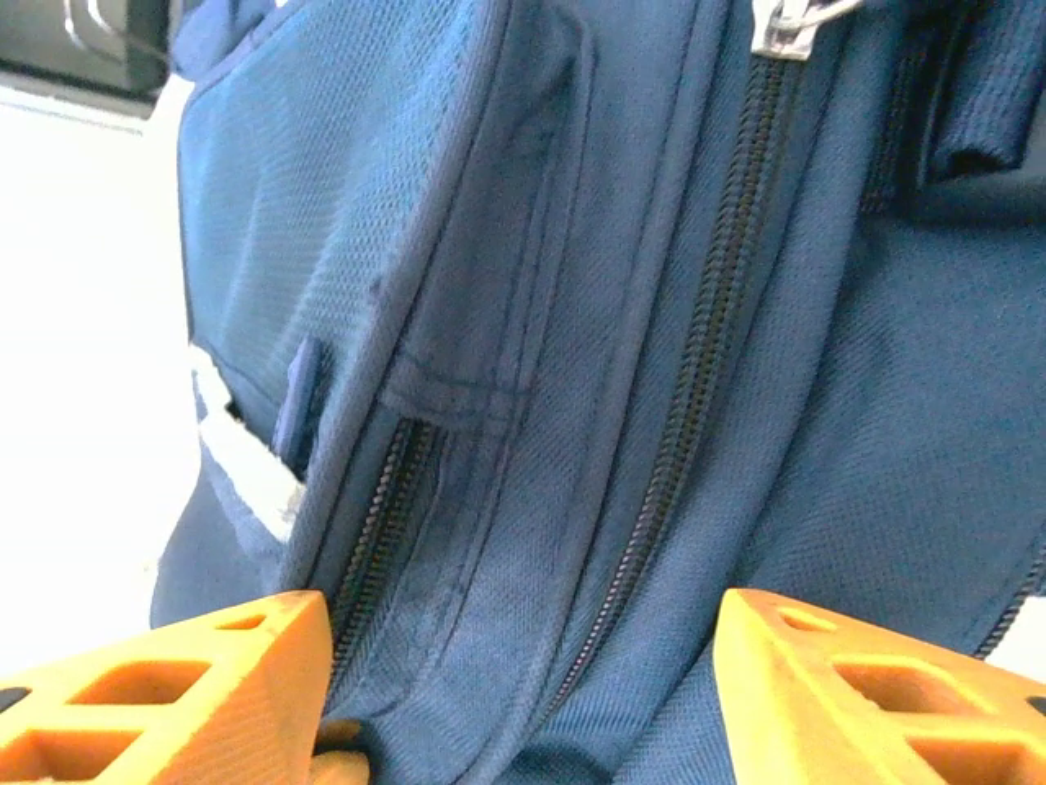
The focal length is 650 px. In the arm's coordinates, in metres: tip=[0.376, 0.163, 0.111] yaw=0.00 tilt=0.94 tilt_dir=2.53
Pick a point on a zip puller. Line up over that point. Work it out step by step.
Zip puller: pixel (775, 44)
Going straight down, the gripper lands at: (569, 607)
Error right in the image ≈ 0.032 m
Error up in the image ≈ 0.077 m
Image right, in the arm's axes = (cos(yaw), sin(yaw)) = (cos(0.00), sin(0.00)) = (1.000, 0.000)
Image up, in the arm's axes = (-sin(yaw), cos(yaw)) = (0.000, 1.000)
Move = error right × image right + error up × image up = 0.032 × (1.000, 0.000) + 0.077 × (0.000, 1.000) = (0.032, 0.077) m
Goal = tip + move = (0.376, 0.163) + (0.032, 0.077) = (0.408, 0.240) m
Length of the move = √(0.032² + 0.077²) = 0.083 m
Lined up before moving (within 0.02 m)? 0.083 ≥ 0.02, so no
